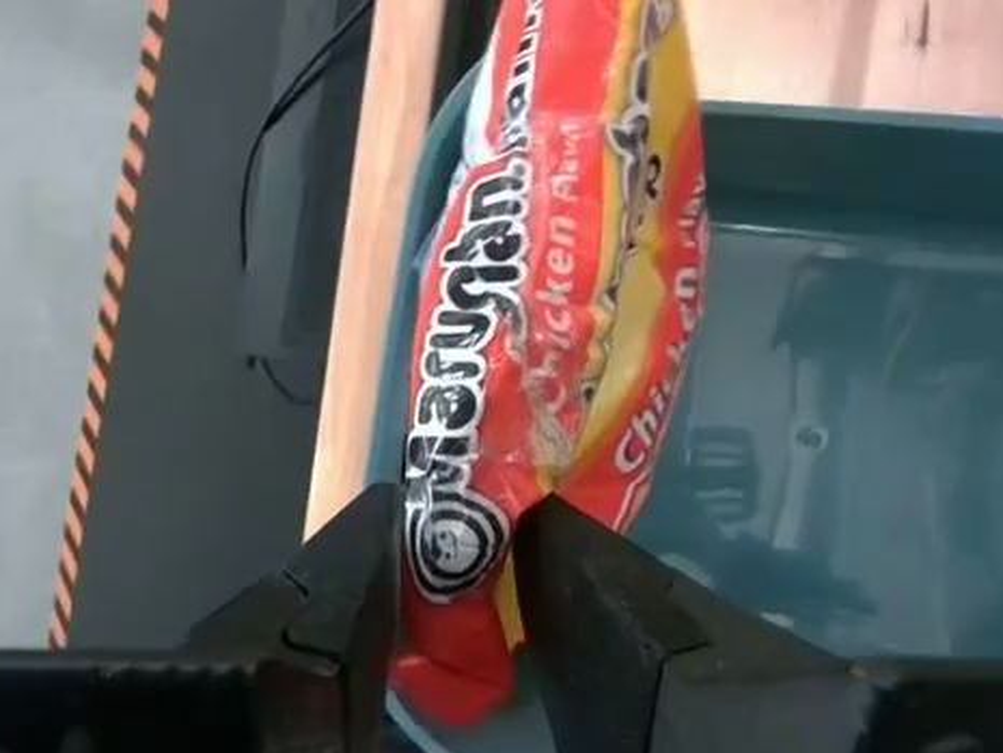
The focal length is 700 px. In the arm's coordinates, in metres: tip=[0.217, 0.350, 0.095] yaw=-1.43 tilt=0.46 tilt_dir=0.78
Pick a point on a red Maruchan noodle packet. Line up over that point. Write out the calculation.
Red Maruchan noodle packet: at (561, 290)
Going straight down, the gripper lands at: (466, 516)
Gap right in the picture ≈ 0.016 m
Gap up in the picture ≈ 0.032 m
Picture right, in the arm's axes = (cos(yaw), sin(yaw)) = (cos(-1.43), sin(-1.43)) = (0.140, -0.990)
Picture up, in the arm's axes = (-sin(yaw), cos(yaw)) = (0.990, 0.140)
Move = gap right × picture right + gap up × picture up = 0.016 × (0.140, -0.990) + 0.032 × (0.990, 0.140) = (0.034, -0.011) m
Goal = tip + move = (0.217, 0.350) + (0.034, -0.011) = (0.251, 0.339) m
Length of the move = √(0.034² + (-0.011)²) = 0.036 m
Lined up to begin with (within 0.02 m)? 0.036 ≥ 0.02, so no
